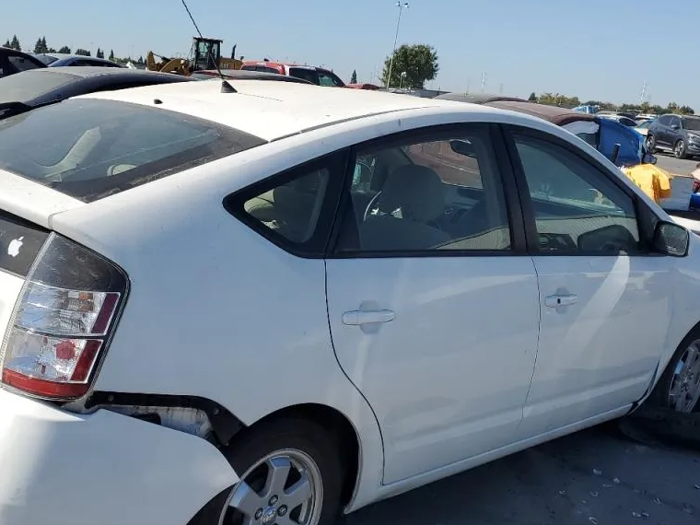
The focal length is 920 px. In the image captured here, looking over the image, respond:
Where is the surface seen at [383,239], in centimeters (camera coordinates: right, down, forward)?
(11, -8, 322)

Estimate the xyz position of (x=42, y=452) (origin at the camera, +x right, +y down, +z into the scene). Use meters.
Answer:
(-0.80, 0.49, 2.31)

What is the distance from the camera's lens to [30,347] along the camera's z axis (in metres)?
2.37

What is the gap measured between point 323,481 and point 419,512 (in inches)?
40.1

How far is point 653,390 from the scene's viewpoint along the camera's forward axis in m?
4.91

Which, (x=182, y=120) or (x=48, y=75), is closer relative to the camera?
(x=182, y=120)

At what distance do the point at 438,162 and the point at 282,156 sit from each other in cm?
86

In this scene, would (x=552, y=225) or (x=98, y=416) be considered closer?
(x=98, y=416)

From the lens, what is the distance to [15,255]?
8.11 feet

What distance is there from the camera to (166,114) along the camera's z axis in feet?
11.1

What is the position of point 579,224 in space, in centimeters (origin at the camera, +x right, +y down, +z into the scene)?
(101, -16, 420)

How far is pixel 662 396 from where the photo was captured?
5007 millimetres

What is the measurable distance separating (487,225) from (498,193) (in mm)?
183

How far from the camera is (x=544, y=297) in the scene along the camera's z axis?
3.79 meters

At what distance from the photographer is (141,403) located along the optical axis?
2.45 m

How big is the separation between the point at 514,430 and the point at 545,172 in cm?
111

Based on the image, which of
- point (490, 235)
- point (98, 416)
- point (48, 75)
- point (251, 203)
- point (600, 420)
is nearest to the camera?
point (98, 416)

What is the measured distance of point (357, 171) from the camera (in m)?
3.20

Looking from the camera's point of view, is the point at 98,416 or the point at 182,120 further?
the point at 182,120

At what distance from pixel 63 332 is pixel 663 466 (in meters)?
3.55

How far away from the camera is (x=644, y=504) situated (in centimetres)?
436

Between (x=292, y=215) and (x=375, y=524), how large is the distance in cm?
153

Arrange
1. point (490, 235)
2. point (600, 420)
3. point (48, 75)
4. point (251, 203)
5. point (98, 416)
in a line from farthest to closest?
1. point (48, 75)
2. point (600, 420)
3. point (490, 235)
4. point (251, 203)
5. point (98, 416)
